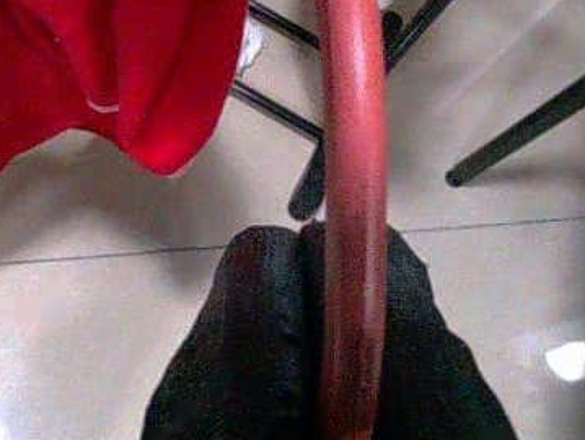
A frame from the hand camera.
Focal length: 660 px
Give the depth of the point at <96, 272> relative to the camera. 77.3 centimetres
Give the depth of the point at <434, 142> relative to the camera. 100.4 centimetres
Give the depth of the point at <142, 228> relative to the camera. 80.9 centimetres
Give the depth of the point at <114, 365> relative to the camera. 74.3 centimetres
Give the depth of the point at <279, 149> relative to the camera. 91.0 centimetres
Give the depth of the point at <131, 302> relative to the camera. 77.3 centimetres
